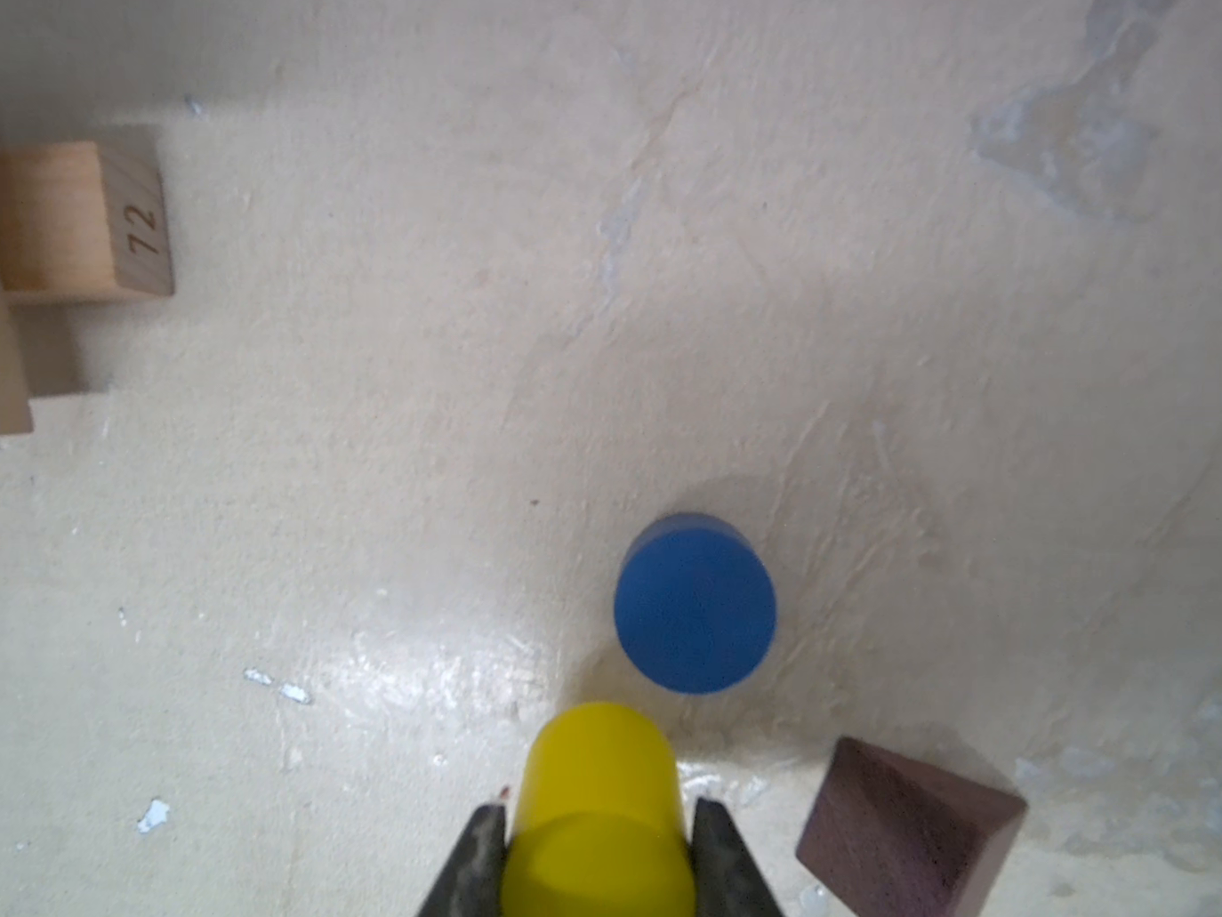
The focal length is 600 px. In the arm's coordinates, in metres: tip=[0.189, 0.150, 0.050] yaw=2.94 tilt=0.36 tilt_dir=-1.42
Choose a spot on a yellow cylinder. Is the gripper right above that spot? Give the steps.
Yellow cylinder: at (598, 888)
Spot straight below the gripper: (592, 848)
Offset right in the picture ≈ 0.002 m
Offset up in the picture ≈ -0.001 m
Picture right, in the arm's axes = (cos(yaw), sin(yaw)) = (cos(2.94), sin(2.94)) = (-0.980, 0.200)
Picture up, in the arm's axes = (-sin(yaw), cos(yaw)) = (-0.200, -0.980)
Move = offset right × picture right + offset up × picture up = 0.002 × (-0.980, 0.200) + (-0.001) × (-0.200, -0.980) = (-0.002, 0.001) m
Goal = tip + move = (0.189, 0.150) + (-0.002, 0.001) = (0.187, 0.151) m
Length of the move = √((-0.002)² + 0.001²) = 0.002 m
Lined up (within 0.02 m)? 0.002 < 0.02, so yes
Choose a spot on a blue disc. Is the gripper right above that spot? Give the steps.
Blue disc: at (693, 599)
Spot straight below the gripper: (592, 848)
Offset right in the picture ≈ 0.016 m
Offset up in the picture ≈ 0.032 m
Picture right, in the arm's axes = (cos(yaw), sin(yaw)) = (cos(2.94), sin(2.94)) = (-0.980, 0.200)
Picture up, in the arm's axes = (-sin(yaw), cos(yaw)) = (-0.200, -0.980)
Move = offset right × picture right + offset up × picture up = 0.016 × (-0.980, 0.200) + 0.032 × (-0.200, -0.980) = (-0.022, -0.028) m
Goal = tip + move = (0.189, 0.150) + (-0.022, -0.028) = (0.167, 0.122) m
Length of the move = √((-0.022)² + (-0.028)²) = 0.036 m
Lined up (within 0.02 m)? 0.036 ≥ 0.02, so no
